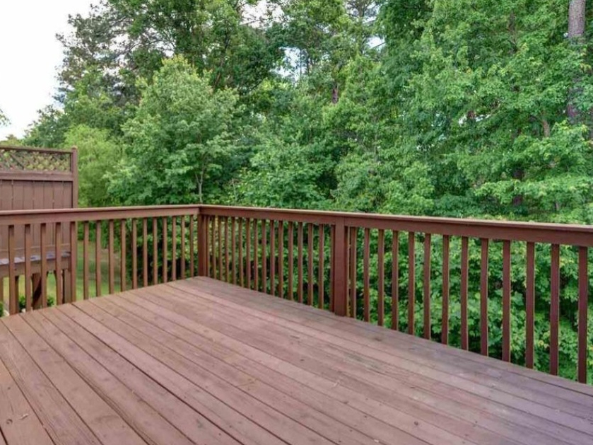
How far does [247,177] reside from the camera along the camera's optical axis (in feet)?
30.5

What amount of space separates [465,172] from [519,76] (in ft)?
5.60

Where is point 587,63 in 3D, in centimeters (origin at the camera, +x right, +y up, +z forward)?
(475, 261, 695)

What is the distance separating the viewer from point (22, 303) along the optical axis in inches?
289

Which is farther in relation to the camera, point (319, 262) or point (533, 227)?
point (319, 262)

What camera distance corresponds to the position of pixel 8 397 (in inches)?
69.5

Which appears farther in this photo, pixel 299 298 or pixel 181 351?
pixel 299 298

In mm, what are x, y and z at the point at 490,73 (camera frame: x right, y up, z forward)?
(3160, 2454, 6847)

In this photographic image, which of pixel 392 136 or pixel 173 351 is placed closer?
pixel 173 351

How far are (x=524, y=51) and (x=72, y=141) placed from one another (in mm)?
11338

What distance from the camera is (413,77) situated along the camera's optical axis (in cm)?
793

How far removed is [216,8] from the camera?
11.9 meters

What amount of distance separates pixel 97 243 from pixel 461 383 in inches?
168

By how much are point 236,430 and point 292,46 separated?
11.8 metres

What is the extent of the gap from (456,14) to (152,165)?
22.3 feet

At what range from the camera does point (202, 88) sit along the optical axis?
9.27 metres

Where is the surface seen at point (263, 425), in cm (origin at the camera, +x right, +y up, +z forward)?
(-14, -82, 165)

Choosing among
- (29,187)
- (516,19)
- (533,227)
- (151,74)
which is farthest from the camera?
(151,74)

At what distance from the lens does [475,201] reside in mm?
7644

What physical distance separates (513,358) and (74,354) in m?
6.81

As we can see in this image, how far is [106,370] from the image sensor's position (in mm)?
2075

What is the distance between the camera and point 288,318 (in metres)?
3.08

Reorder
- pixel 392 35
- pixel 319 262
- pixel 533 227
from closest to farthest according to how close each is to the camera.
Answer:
pixel 533 227, pixel 319 262, pixel 392 35
